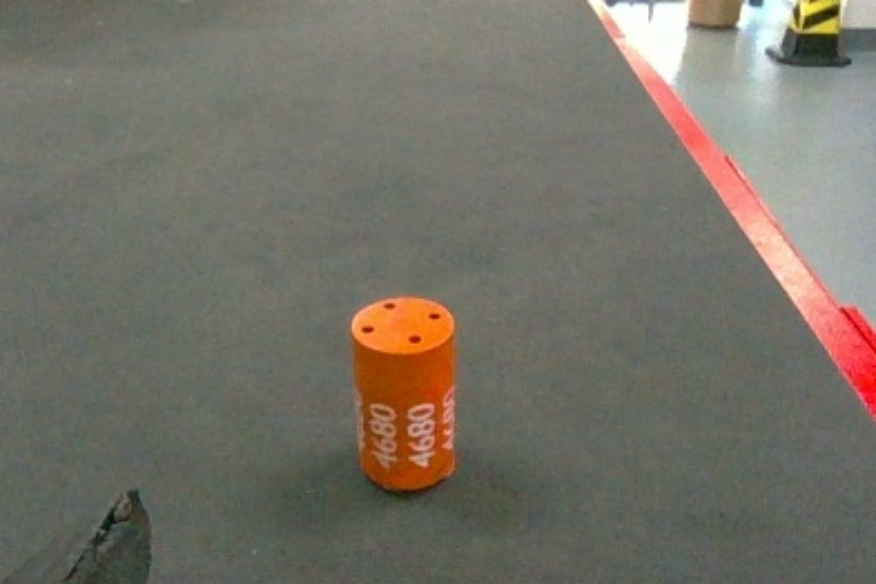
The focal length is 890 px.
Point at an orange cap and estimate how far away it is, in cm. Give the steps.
Location: (406, 393)
Edges: (403, 297), (403, 491)
Size in pixels = 491 − 297 = 194 px
Actual size ≈ 8.7 cm
Depth = focal length × actual size / size in pixels = 890 × 8.7 / 194 = 39.9 cm
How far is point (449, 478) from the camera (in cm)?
41.1
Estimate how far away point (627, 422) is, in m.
0.448
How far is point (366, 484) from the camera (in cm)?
40.6
